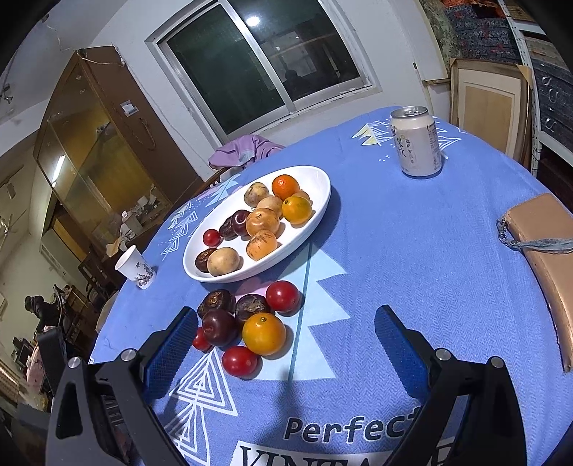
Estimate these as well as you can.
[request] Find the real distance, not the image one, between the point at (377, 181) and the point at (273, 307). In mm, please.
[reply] 231
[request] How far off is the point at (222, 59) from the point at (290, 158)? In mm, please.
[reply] 1249
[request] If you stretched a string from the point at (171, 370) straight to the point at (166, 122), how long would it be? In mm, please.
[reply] 1674
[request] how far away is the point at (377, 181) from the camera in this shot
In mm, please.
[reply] 304
